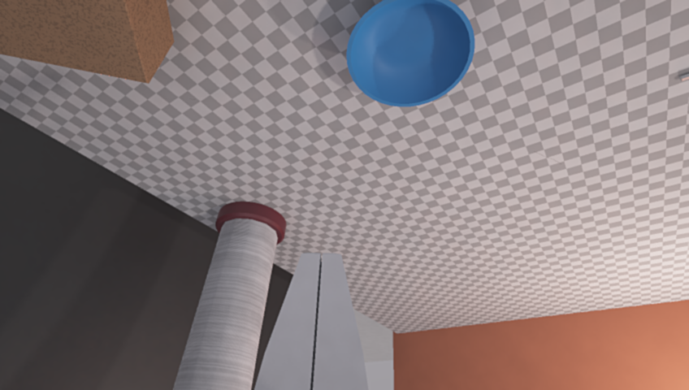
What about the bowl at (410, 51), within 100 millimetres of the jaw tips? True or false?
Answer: False.
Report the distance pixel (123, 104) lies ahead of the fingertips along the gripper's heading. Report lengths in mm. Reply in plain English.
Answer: Along the gripper's pointing direction, pixel (123, 104) lies ahead of the fingertips by 203 millimetres.
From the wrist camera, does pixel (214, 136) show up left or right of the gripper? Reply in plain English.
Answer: For alignment with pixel (214, 136), the direction of travel is left.
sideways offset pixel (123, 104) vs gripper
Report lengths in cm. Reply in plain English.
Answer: Laterally, pixel (123, 104) lies away from the gripper tips by 19.8 centimetres to the left.
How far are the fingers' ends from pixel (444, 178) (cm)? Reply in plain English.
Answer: Measured at the fingertips, my distance to pixel (444, 178) is 28.2 centimetres.
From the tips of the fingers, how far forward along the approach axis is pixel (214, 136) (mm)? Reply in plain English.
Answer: Pixel (214, 136) lies ahead of the gripper tips, along the gripper axis, by 203 millimetres.
